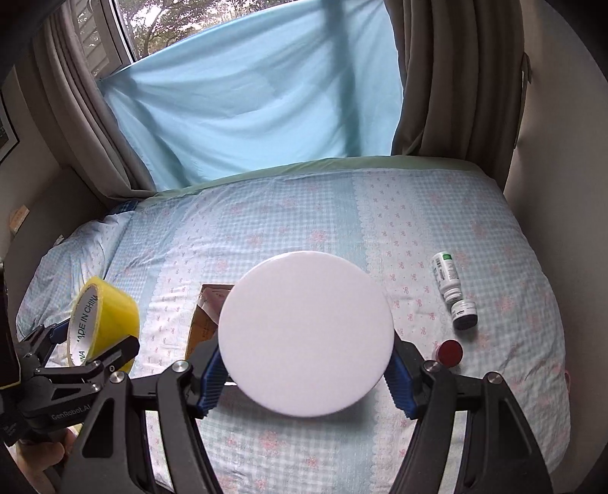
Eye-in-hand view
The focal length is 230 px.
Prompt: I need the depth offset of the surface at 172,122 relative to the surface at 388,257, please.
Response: The surface at 172,122 is 303 millimetres farther back.

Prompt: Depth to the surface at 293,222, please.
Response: Somewhere near 617 millimetres.

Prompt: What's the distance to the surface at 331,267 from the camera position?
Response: 94 millimetres.

